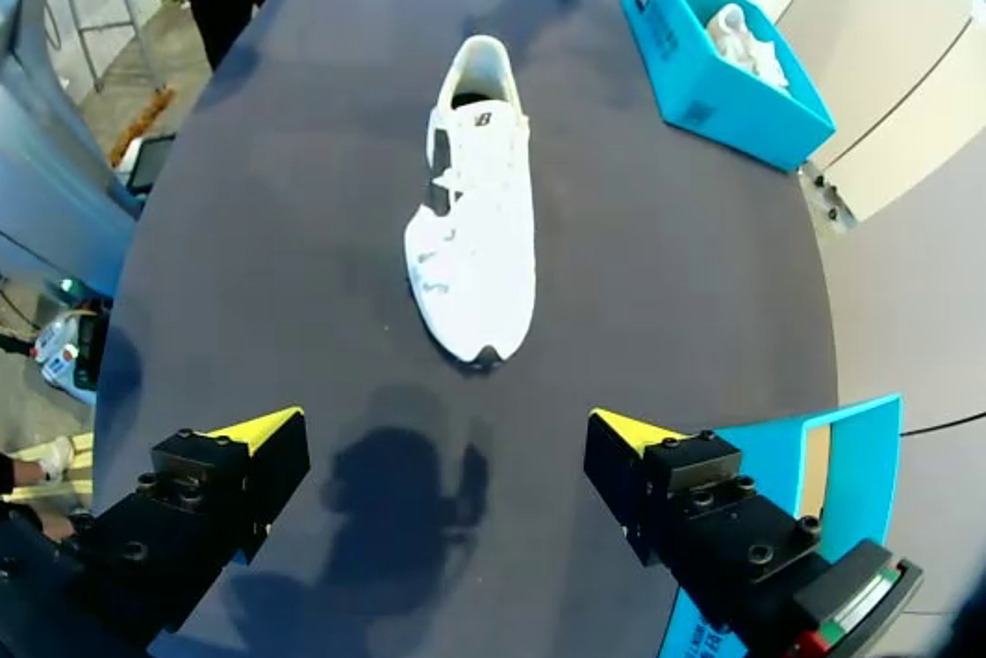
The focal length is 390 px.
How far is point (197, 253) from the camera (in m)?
0.34
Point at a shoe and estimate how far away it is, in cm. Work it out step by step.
Position in the image: (469, 236)
Edge pixels: (425, 203), (531, 199)
Size in pixels = sqrt((531 - 425)**2 + (203 - 199)**2) = 106 px
True size ~ 8.7 cm
Depth = focal length * true size / size in pixels = 390 * 8.7 / 106 = 32.0 cm
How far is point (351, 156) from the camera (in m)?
0.40
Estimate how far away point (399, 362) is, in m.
0.33
